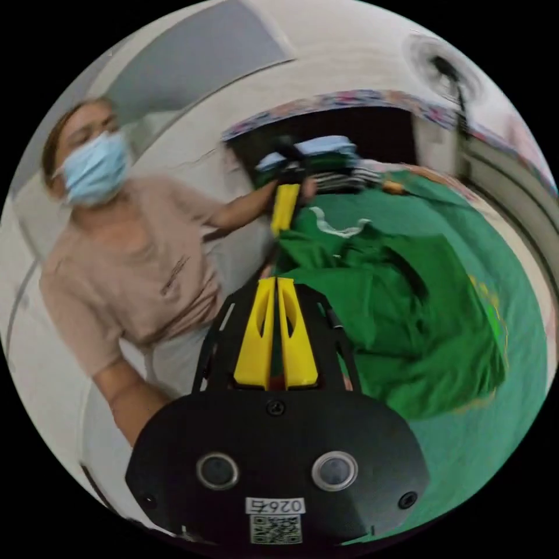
lens-to-surface at 300,134 distance - 85 cm
